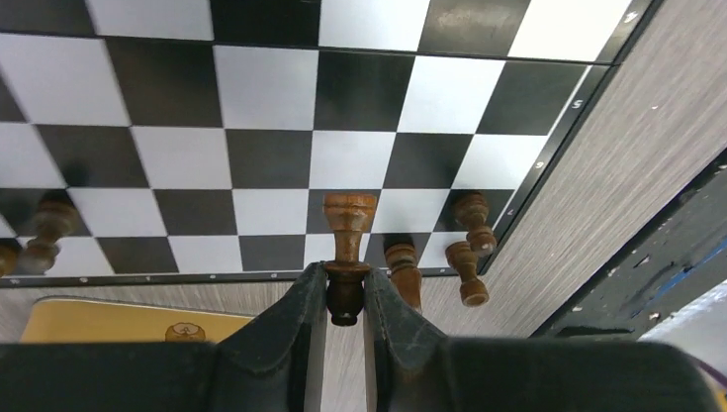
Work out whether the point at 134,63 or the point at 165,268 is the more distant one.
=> The point at 165,268
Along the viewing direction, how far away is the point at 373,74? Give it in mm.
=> 143 mm
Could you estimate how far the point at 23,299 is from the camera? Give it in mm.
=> 246 mm
